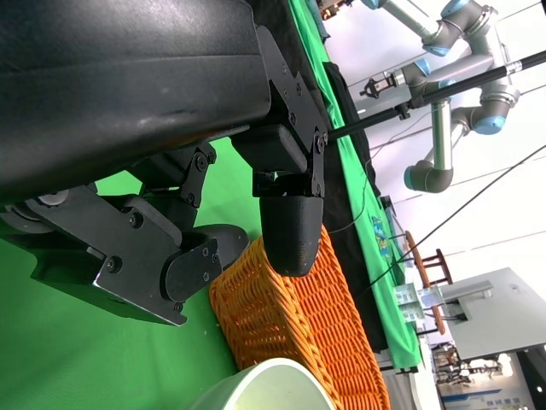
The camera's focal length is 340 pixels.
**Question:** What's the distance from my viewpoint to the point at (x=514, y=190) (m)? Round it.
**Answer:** Roughly 1.79 m from the viewpoint.

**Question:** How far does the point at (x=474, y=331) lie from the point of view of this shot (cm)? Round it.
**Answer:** It's roughly 122 cm from the lens.

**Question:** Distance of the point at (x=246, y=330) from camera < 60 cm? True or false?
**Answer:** True

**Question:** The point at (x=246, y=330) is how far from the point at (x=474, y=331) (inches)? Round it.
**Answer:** Around 49 in, point to point.

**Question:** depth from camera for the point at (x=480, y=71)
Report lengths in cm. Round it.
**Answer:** That's 148 cm.

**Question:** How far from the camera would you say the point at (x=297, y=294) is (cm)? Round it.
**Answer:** About 42 cm from the camera.

